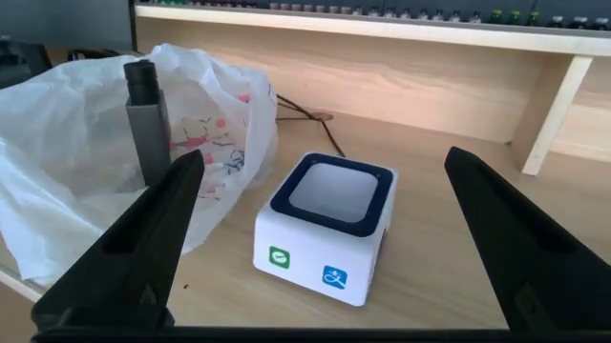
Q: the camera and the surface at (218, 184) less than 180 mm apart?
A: no
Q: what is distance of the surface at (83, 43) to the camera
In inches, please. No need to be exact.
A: approximately 24 in
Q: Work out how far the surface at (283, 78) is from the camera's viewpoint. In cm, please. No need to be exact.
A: approximately 65 cm
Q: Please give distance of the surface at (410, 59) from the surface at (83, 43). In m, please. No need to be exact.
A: approximately 0.63 m
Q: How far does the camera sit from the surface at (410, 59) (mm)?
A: approximately 531 mm
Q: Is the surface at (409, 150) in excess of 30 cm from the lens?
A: yes
